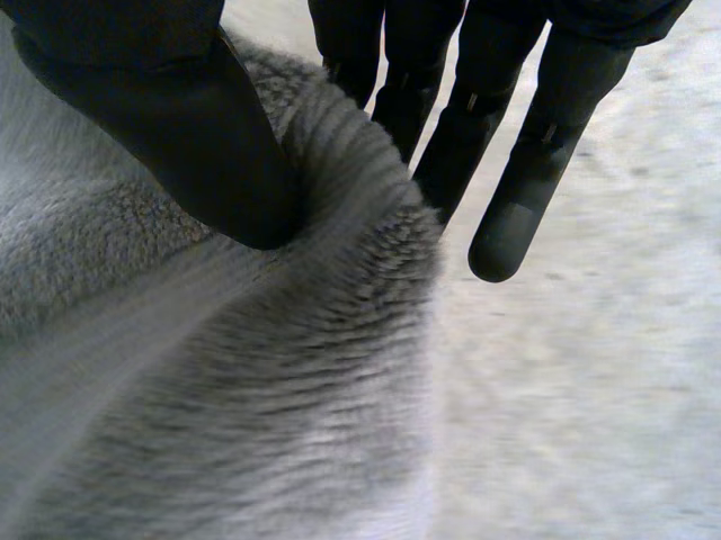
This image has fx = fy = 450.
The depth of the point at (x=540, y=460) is 599 mm.
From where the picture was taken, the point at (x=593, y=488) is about 588 mm away.
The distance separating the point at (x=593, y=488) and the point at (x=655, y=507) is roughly 77 mm.
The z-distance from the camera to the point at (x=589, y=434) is 587 mm.
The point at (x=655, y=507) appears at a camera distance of 575 mm.
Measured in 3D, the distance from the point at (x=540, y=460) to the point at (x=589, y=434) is 74 mm.
